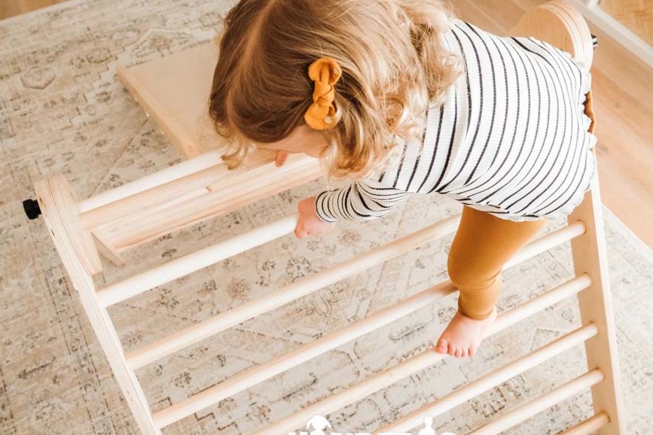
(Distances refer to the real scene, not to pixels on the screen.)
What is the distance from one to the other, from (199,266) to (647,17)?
5.71ft

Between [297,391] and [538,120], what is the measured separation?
2.77 ft

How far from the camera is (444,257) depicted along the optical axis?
1.64m

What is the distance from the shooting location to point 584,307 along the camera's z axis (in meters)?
1.22

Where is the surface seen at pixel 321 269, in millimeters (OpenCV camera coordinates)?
(-10, 124, 1632)

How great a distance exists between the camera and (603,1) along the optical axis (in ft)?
6.94

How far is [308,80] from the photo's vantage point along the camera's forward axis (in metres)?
0.72

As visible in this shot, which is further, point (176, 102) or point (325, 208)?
point (176, 102)

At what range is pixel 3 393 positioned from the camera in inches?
57.6

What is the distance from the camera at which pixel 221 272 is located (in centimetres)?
163

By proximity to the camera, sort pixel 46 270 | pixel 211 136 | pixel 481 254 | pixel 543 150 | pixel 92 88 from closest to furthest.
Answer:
pixel 543 150
pixel 481 254
pixel 211 136
pixel 46 270
pixel 92 88

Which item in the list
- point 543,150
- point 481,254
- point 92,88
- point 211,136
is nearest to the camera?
point 543,150

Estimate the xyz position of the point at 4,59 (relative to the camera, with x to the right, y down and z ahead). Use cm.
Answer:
(-100, -49, 211)

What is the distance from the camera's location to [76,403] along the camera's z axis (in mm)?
1447

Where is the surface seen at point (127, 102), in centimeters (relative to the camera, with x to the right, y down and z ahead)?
(-58, -34, 197)

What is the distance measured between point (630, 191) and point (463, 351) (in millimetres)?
866

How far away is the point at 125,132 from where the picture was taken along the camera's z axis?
189 cm

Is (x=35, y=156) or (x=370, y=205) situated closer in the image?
(x=370, y=205)

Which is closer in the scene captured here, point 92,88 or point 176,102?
point 176,102

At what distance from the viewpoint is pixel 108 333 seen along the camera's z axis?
809 mm

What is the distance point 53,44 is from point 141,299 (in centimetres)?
102

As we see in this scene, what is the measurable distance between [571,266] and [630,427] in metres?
0.39

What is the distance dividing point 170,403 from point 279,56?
0.95 metres
